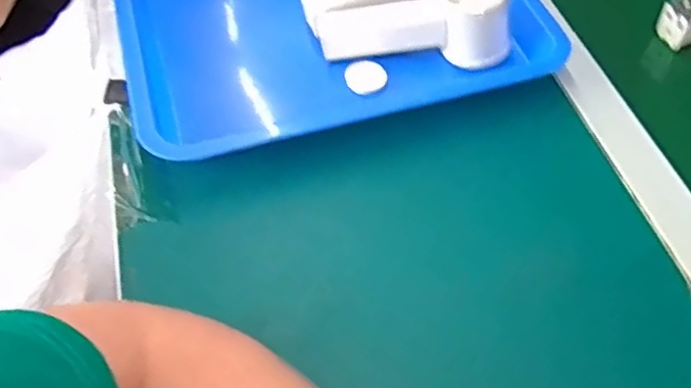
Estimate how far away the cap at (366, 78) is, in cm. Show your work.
Edges: (343, 76), (388, 76)
Real span ≈ 3.5 cm
Span in pixels = 388 - 343 = 45 px
Focal length ≈ 650 px
Distance = focal length · real span / span in pixels = 650 · 3.5 / 45 = 50.6 cm
